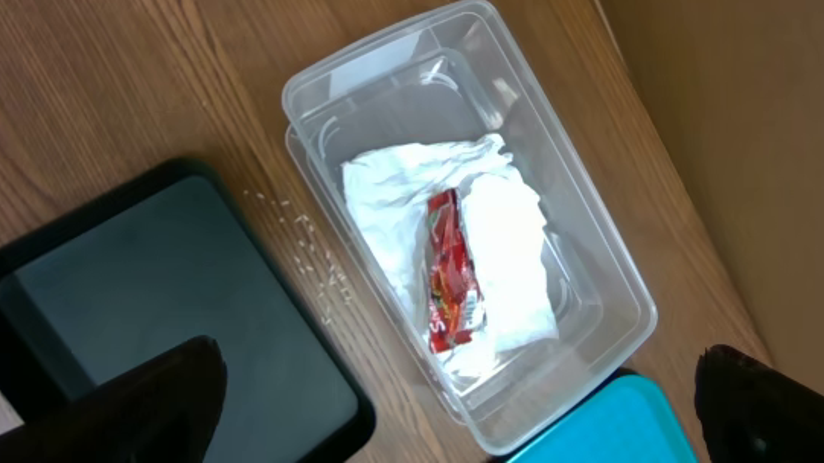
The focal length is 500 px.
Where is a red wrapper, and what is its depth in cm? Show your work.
Location: (456, 303)
Edge pixels: (452, 191), (457, 344)
Apparent size = sqrt((457 - 452)^2 + (344 - 191)^2) = 153 px
Actual size ≈ 12.9 cm
Distance from the camera = focal length * actual size / apparent size = 500 * 12.9 / 153 = 42.2 cm
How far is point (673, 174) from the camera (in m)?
0.568
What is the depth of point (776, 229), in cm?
49.6
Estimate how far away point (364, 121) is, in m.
0.453
